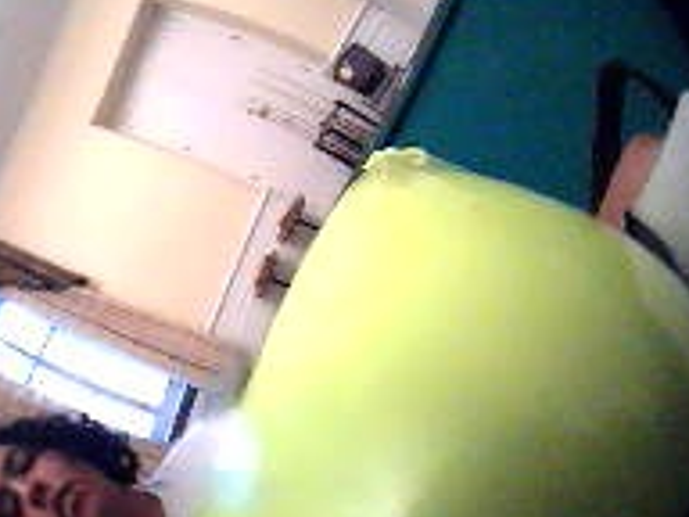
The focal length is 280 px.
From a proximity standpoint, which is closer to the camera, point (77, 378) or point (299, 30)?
point (77, 378)

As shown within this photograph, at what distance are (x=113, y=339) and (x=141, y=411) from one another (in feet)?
3.728

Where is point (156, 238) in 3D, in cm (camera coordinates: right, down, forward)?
(-181.0, -22.5, 229.9)

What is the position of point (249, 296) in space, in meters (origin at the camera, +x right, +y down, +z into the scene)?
(-0.960, 0.385, 2.712)

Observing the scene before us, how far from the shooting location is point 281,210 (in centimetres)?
292.4

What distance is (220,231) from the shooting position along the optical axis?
2628 mm

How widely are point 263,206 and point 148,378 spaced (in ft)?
7.449

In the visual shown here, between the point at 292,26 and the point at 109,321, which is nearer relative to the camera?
the point at 109,321

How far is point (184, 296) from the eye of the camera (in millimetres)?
2406

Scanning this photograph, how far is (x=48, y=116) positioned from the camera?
1.649m

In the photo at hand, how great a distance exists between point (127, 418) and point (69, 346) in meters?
1.023

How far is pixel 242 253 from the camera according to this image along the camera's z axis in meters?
2.712

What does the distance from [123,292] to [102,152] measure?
59.25 inches

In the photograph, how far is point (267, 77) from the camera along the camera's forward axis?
271.3 cm

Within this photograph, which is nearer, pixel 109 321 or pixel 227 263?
pixel 109 321

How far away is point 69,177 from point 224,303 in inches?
84.22

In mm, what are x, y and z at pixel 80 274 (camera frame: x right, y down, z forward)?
(-2420, 112, 1824)

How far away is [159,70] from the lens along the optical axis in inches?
87.69

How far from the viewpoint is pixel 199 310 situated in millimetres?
2471

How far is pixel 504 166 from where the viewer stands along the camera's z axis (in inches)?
19.62

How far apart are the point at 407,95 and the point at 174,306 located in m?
2.590
